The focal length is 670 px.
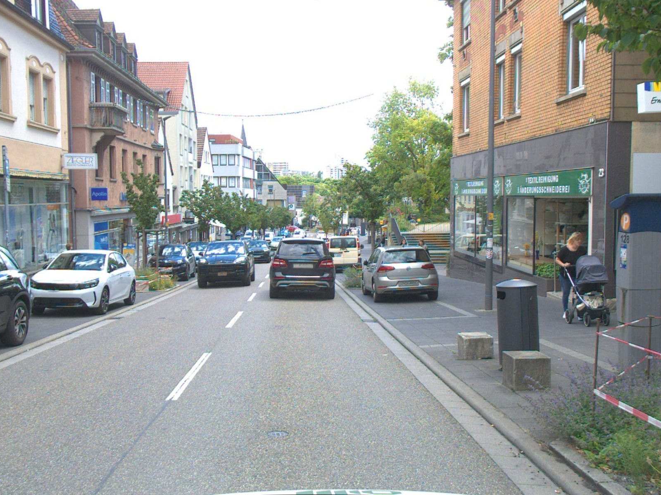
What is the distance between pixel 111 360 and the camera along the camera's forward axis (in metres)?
9.42

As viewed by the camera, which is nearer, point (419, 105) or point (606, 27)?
point (606, 27)

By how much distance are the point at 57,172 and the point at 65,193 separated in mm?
1483

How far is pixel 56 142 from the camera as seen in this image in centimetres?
2520

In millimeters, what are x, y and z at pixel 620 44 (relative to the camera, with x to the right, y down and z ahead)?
(1631, -1092, 3792)

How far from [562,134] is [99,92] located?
22.7 m

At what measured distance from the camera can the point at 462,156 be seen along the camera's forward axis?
25.8 meters

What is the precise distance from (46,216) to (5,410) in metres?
21.1

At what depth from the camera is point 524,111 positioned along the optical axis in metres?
19.1

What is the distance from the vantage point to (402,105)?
7048 cm

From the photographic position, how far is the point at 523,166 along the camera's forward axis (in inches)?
754

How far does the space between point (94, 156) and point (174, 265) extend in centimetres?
632

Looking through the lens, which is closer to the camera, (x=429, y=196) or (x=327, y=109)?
(x=327, y=109)

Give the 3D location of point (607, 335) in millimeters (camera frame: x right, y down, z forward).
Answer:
(2051, 619, 4993)

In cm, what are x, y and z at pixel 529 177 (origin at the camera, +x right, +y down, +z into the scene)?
(547, -183, 1847)

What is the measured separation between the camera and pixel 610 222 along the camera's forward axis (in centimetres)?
1411

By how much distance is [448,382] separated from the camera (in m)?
7.83

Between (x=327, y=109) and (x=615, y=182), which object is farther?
(x=327, y=109)

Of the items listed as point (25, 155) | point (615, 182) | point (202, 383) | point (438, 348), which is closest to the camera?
point (202, 383)

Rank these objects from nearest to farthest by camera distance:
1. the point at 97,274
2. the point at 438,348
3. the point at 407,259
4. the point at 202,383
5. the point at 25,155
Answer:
the point at 202,383
the point at 438,348
the point at 97,274
the point at 407,259
the point at 25,155

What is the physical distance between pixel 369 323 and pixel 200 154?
61.1 meters

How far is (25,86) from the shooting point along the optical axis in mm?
22287

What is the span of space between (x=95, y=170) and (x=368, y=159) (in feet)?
148
